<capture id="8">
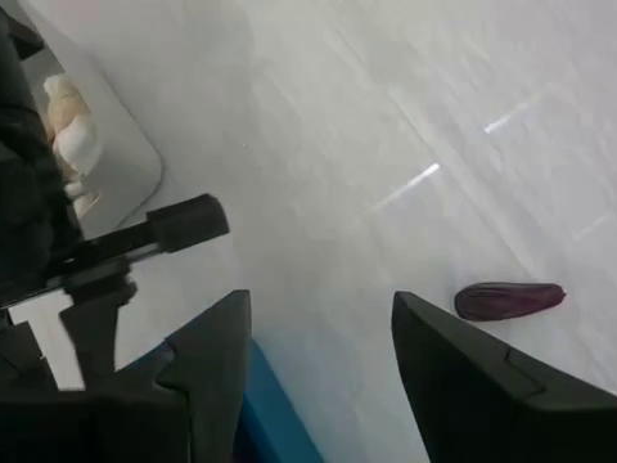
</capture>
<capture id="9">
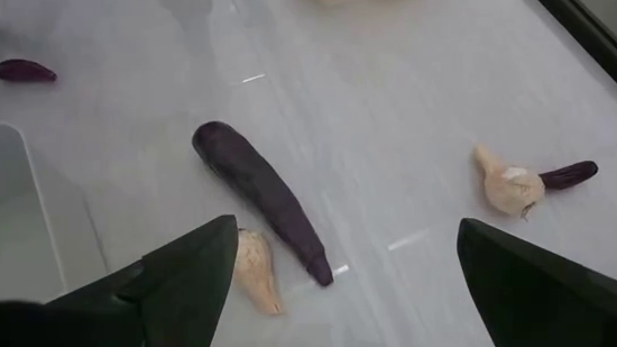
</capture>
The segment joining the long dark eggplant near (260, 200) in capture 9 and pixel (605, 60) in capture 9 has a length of 38.7 cm.
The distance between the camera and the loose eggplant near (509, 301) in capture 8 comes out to 25.8 cm.
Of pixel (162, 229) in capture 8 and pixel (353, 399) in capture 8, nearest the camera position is pixel (162, 229) in capture 8.
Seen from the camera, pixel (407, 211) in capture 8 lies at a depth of 29.3 cm.
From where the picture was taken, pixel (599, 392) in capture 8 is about 6.3 cm away.
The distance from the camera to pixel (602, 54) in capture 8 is 27.0 cm.
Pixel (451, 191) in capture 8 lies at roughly 28.6 cm from the camera.
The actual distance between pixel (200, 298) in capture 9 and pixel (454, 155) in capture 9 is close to 30.1 cm.
